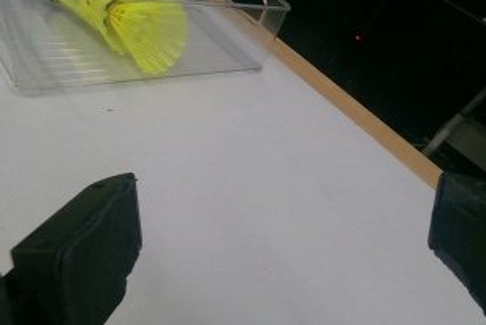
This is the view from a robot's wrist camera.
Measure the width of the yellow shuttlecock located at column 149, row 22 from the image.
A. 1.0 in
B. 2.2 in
B.
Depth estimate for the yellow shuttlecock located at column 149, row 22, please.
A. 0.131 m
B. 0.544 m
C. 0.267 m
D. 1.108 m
C.
